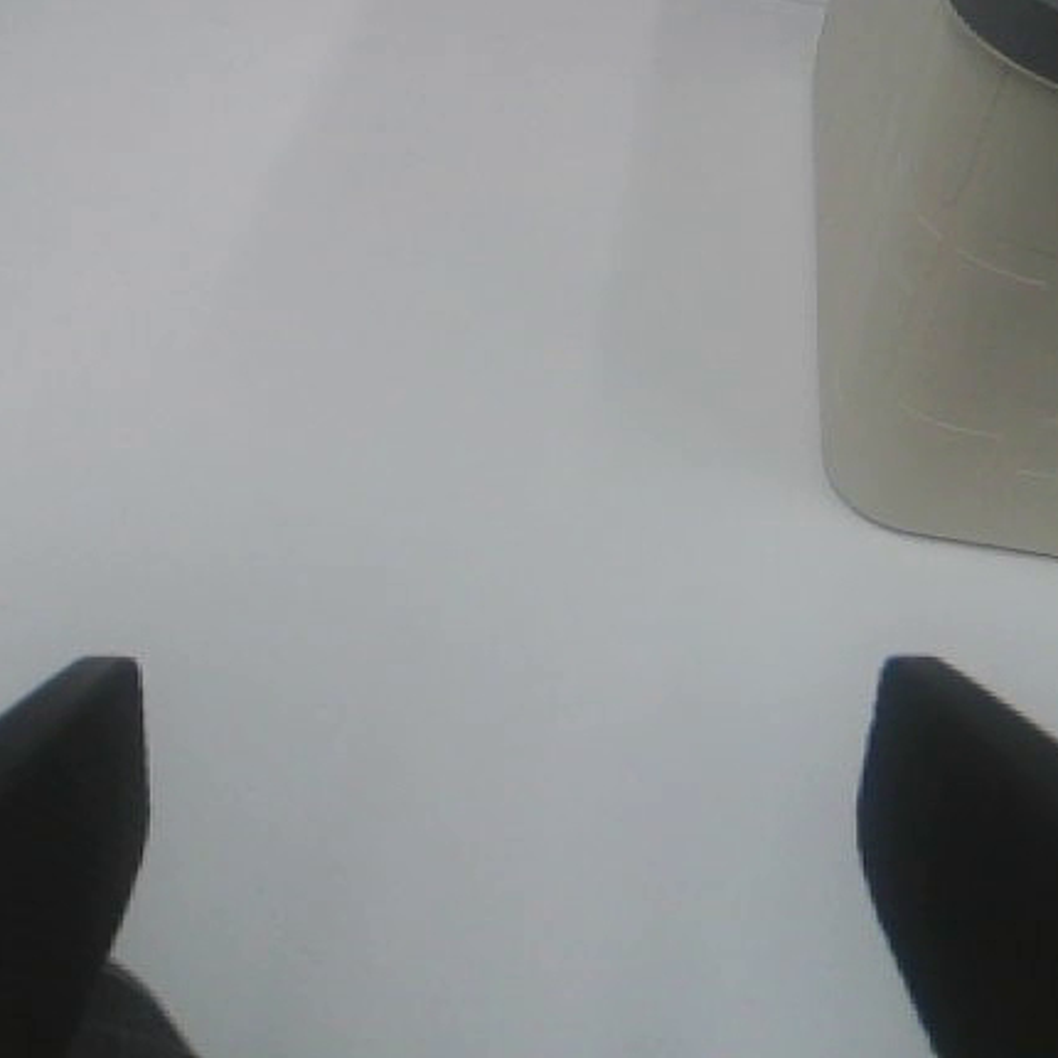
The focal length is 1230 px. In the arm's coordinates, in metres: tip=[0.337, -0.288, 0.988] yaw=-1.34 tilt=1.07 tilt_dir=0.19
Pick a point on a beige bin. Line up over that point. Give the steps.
Beige bin: at (1054, 72)
Where the gripper would land: below the image
Gap right in the image ≈ 0.144 m
Gap up in the image ≈ 0.210 m
Image right, in the arm's axes = (cos(yaw), sin(yaw)) = (cos(-1.34), sin(-1.34)) = (0.229, -0.973)
Image up, in the arm's axes = (-sin(yaw), cos(yaw)) = (0.973, 0.229)
Move = gap right · image right + gap up · image up = 0.144 · (0.229, -0.973) + 0.210 · (0.973, 0.229) = (0.237, -0.092) m
Goal = tip + move = (0.337, -0.288) + (0.237, -0.092) = (0.574, -0.380) m
Distance to move = √(0.237² + (-0.092)²) = 0.254 m
Lined up before moving (within 0.02 m)? 0.254 ≥ 0.02, so no
